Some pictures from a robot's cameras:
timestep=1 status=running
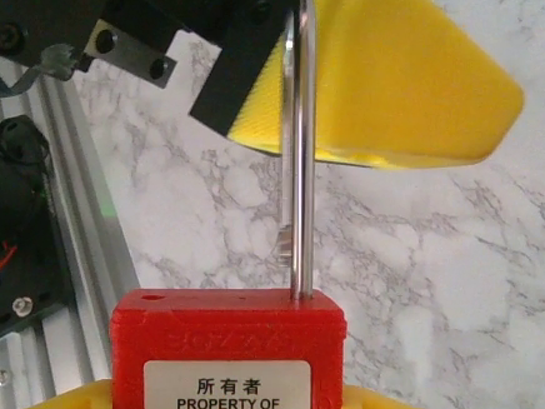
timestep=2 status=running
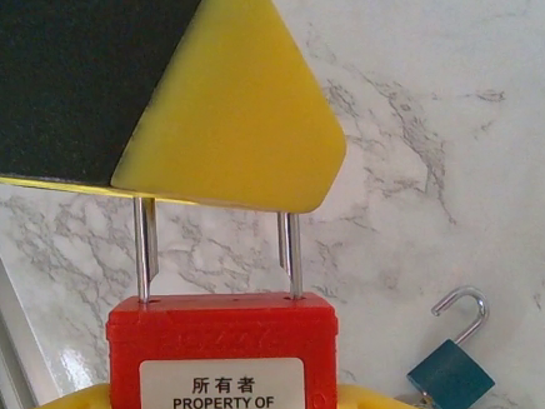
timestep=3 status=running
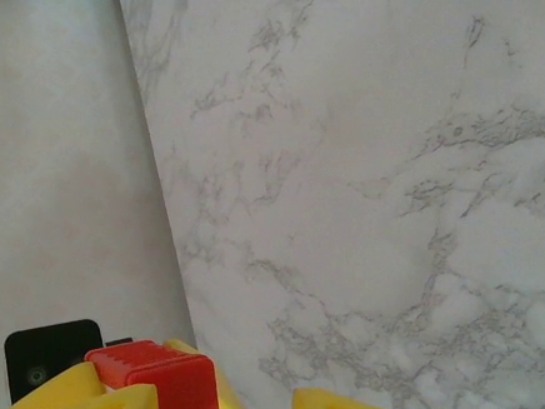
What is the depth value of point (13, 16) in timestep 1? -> 9.0 cm.
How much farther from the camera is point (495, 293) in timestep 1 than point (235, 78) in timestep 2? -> 20.4 cm.
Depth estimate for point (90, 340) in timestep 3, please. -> 21.0 cm.
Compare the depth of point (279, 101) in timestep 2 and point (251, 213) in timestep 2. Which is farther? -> Point (251, 213) in timestep 2.
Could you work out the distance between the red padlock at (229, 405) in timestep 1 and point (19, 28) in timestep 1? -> 8.0 cm.
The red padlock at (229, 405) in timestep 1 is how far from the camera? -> 7.8 cm.
